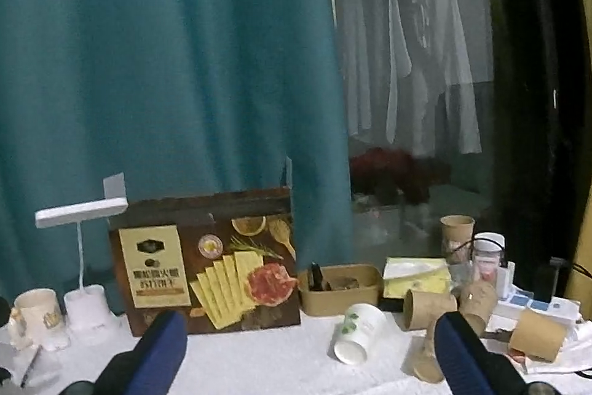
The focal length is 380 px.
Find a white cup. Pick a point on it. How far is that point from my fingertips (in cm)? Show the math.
Where the fingertips would meet: pixel (311, 315), depth ~ 12.9 cm
White cup: pixel (362, 325), depth ~ 58.5 cm
Forward = object depth - fingertip depth = 58.5 - 12.9 = 45.6 cm
Right of the fingertips ~ 8.5 cm
Down from the fingertips ~ 14.8 cm
Total distance = sqrt(forward**2 + right**2 + down**2) = sqrt(45.6**2 + 8.5**2 + 14.8**2) = 48.7 cm
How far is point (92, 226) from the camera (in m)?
0.725
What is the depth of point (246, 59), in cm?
73.4
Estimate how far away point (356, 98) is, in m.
1.059
